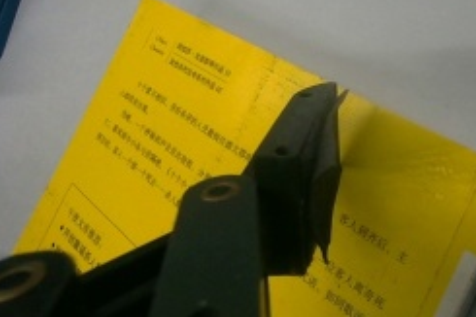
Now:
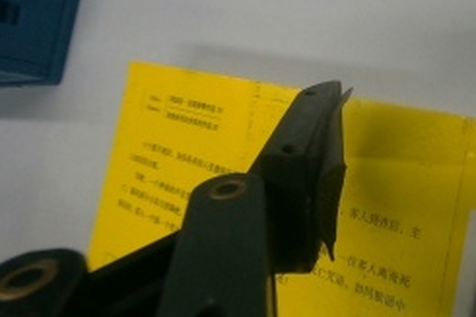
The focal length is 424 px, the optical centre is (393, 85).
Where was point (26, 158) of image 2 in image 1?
out of view
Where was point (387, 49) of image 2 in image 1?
out of view
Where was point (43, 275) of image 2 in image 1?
on the gripper
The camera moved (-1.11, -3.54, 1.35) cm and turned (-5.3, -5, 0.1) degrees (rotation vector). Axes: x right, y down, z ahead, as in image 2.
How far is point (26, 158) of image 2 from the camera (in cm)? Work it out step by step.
Match in image 1: out of view, so can't triangulate
Depth ~ 23.5 cm
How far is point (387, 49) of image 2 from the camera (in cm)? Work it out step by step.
Match in image 1: out of view, so can't triangulate
Depth ~ 13.4 cm
